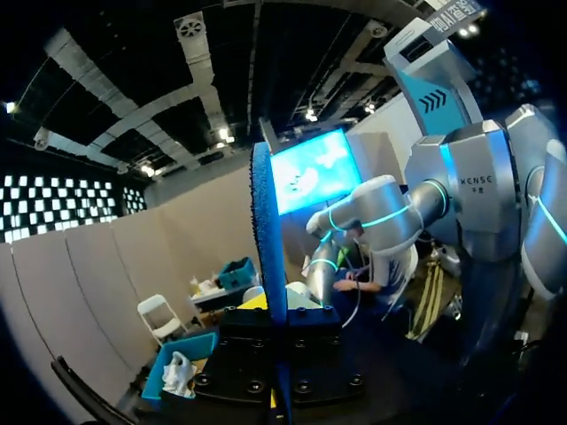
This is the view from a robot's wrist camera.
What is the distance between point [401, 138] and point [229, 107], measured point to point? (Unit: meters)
4.53 m
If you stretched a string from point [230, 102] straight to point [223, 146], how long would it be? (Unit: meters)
2.24 m
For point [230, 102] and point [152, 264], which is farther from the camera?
point [230, 102]
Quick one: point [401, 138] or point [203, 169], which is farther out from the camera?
point [203, 169]
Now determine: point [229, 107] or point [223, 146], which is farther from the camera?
point [223, 146]
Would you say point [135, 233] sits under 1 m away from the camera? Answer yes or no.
no
